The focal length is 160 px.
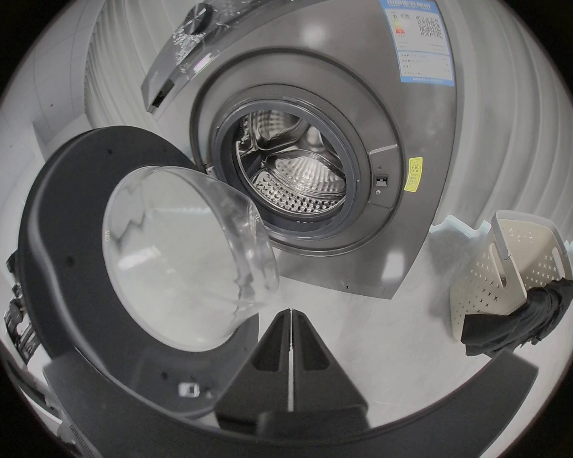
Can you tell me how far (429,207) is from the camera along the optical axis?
195 mm

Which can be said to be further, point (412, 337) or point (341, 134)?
point (412, 337)

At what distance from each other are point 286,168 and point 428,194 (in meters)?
0.507

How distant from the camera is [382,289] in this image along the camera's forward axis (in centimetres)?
42.9

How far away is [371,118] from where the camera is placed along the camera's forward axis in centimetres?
15.7

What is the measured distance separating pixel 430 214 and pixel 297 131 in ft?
1.543

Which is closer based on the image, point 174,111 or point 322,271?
point 174,111

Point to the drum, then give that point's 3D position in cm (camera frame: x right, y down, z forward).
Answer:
(292, 172), at (2.1, -22.1, 59.2)

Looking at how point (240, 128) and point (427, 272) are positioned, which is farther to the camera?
point (427, 272)

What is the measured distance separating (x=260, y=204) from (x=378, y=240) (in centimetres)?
33.1

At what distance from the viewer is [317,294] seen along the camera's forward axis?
0.593 meters

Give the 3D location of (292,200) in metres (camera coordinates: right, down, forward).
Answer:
(0.016, -0.094, 0.509)

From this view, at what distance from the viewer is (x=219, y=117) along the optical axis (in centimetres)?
24.1

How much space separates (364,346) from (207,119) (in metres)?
0.747

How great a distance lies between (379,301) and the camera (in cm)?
48.9

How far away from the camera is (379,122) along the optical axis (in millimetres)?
155

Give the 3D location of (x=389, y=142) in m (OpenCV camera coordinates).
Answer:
(0.135, -0.115, 0.167)

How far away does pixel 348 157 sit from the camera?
21.1cm
